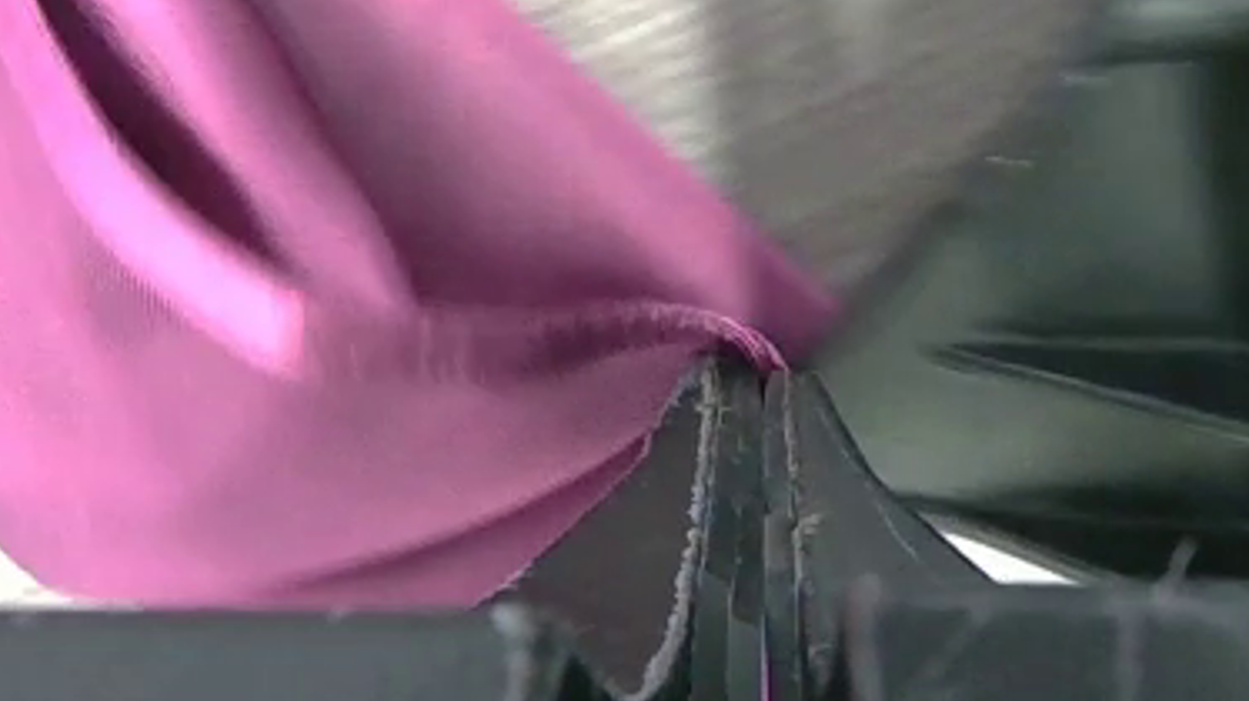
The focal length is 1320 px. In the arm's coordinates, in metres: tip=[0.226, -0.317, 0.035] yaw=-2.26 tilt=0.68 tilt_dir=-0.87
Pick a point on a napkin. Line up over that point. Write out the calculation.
Napkin: at (148, 272)
Where the gripper would land: (748, 380)
Gap right in the picture ≈ -0.067 m
Gap up in the picture ≈ 0.016 m
Picture right, in the arm's axes = (cos(yaw), sin(yaw)) = (cos(-2.26), sin(-2.26)) = (-0.636, -0.772)
Picture up, in the arm's axes = (-sin(yaw), cos(yaw)) = (0.772, -0.636)
Move = gap right × picture right + gap up × picture up = -0.067 × (-0.636, -0.772) + 0.016 × (0.772, -0.636) = (0.055, 0.042) m
Target = tip + move = (0.226, -0.317) + (0.055, 0.042) = (0.281, -0.275) m
Distance to move = √(0.055² + 0.042²) = 0.069 m
Lined up already (within 0.02 m)? 0.069 ≥ 0.02, so no
